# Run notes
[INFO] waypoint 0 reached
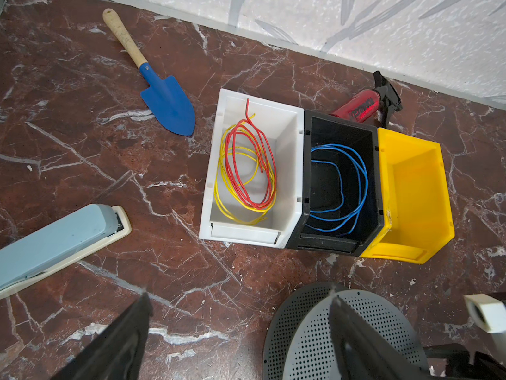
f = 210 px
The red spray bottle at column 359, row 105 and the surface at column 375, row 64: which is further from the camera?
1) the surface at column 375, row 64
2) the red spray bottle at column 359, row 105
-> 1
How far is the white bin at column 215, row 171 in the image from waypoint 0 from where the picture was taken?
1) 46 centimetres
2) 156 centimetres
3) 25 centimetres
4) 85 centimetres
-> 3
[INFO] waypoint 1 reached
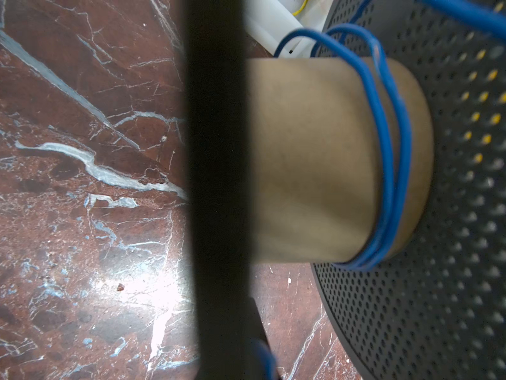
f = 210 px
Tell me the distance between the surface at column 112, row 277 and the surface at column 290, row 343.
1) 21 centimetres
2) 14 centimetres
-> 1
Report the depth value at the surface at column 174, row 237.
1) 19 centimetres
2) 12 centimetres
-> 1
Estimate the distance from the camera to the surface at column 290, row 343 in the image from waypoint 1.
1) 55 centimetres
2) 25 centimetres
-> 2
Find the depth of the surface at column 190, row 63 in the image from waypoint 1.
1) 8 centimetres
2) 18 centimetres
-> 2
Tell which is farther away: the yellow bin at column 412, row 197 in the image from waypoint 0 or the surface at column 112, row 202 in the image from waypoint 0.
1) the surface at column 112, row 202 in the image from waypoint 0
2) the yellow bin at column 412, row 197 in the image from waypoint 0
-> 2
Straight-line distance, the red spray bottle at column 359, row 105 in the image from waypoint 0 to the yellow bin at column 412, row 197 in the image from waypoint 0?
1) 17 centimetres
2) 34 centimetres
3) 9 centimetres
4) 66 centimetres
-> 1
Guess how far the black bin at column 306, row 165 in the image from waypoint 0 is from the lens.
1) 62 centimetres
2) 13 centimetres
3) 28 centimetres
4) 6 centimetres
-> 3
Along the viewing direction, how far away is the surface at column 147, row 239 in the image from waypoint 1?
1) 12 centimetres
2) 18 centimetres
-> 2
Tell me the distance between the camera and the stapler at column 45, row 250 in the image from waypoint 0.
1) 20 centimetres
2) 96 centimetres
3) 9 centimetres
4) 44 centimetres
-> 1
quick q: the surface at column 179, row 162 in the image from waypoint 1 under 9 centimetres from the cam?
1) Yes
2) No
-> 2
